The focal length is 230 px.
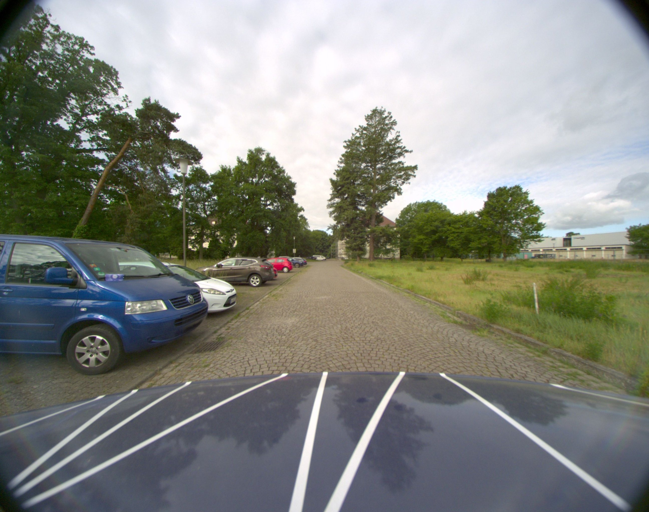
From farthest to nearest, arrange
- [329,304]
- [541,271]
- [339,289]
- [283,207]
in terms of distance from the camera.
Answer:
[283,207] → [541,271] → [339,289] → [329,304]

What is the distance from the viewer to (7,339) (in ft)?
9.79

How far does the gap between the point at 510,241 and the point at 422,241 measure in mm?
15362

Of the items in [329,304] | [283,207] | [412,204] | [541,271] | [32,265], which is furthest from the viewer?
[412,204]

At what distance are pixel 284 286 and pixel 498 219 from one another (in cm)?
3231

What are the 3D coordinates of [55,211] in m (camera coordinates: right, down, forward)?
(-27.57, -4.75, 23.26)

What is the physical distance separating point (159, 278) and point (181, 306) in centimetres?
121

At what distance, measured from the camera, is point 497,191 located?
33.1 meters

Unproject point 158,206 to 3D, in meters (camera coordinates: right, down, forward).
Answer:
(-20.06, -6.26, 27.39)

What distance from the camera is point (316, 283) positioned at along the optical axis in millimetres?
13848

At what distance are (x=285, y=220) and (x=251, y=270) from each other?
139 feet

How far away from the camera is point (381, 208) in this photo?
4433cm

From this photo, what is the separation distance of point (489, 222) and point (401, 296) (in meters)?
29.3

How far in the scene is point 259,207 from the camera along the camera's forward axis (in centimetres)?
4833

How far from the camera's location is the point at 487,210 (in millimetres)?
32677

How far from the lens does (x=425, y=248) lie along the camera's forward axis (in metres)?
48.0

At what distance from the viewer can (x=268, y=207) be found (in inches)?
2215

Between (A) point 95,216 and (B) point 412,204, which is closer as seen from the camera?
(A) point 95,216

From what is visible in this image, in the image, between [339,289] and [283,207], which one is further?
[283,207]

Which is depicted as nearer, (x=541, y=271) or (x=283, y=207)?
(x=541, y=271)

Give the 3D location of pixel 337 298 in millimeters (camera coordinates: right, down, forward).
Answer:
(473, 1581, 9118)

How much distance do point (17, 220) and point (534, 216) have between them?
6041 cm

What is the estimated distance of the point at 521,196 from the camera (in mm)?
31924
